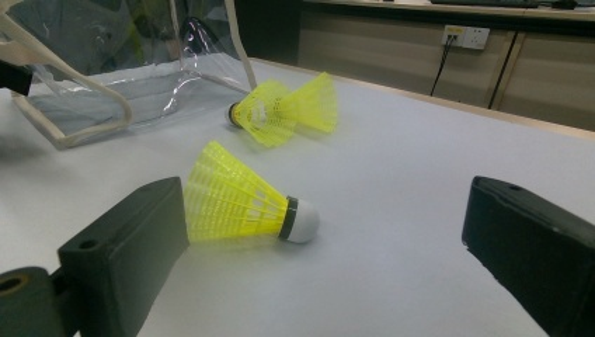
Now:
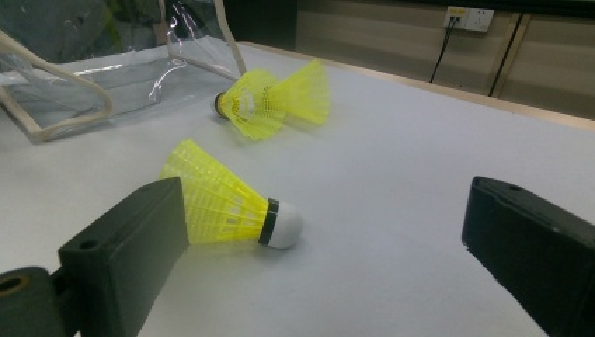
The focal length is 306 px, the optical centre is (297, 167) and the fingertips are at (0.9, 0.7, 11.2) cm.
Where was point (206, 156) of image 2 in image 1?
[230, 156]
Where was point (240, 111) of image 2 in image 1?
[253, 120]
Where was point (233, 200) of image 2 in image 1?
[257, 195]
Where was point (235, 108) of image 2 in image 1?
[248, 117]
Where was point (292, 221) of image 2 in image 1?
[310, 217]
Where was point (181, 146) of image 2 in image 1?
[209, 146]
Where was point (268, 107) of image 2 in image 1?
[280, 117]
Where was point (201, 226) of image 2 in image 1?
[227, 220]
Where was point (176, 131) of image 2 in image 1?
[192, 138]
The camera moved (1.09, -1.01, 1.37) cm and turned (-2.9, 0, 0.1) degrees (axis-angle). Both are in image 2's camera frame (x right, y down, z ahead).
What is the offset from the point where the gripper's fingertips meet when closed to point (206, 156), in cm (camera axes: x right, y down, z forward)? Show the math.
Match in image 1: (230, 156)
Lens distortion: small
Corrected for the turn = (230, 156) rotated by (2.9, 0, -0.1) degrees = (230, 141)
Shift in x = 230 − 206 = 24 px
Pixels from centre = 230 − 297 = -67 px
Depth = (focal length × move right − pixels from centre × move ahead) ÷ shift = (306 × 1.09 − (-67) × 1.37) ÷ 24 = (333.54 − (-91.79)) ÷ 24 = 425.33 ÷ 24 = 17.7 cm
Right of the camera = (x − centre x) × depth ÷ focal length = (206 − 297) × 17.7 ÷ 306 = -5.3 cm
Down from the camera = (y − centre y) × depth ÷ focal length = (156 − 167) × 17.7 ÷ 306 = -0.6 cm
Offset = (right, down, depth) − fingertips = (-5.3, -0.6, 17.7) − (0.9, 0.7, 11.2) = (-6.2, -1.3, 6.5) cm
Between the fingers? no
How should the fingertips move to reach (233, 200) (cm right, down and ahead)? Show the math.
Match in image 1: (257, 195)
Lens distortion: small
Corrected for the turn = (257, 195) rotated by (2.9, 0, -0.1) degrees = (257, 180)
Shift in x = 257 − 233 = 24 px
Pixels from centre = 257 − 297 = -40 px
Depth = (focal length × move right − pixels from centre × move ahead) ÷ shift = (306 × 1.09 − (-40) × 1.37) ÷ 24 = (333.54 − (-54.8)) ÷ 24 = 388.34 ÷ 24 = 16.2 cm
Right of the camera = (x − centre x) × depth ÷ focal length = (233 − 297) × 16.2 ÷ 306 = -3.4 cm
Down from the camera = (y − centre y) × depth ÷ focal length = (200 − 167) × 16.2 ÷ 306 = 1.7 cm
Offset = (right, down, depth) − fingertips = (-3.4, 1.7, 16.2) − (0.9, 0.7, 11.2) = (-4.3, 1.0, 5.0) cm
Between the fingers? no
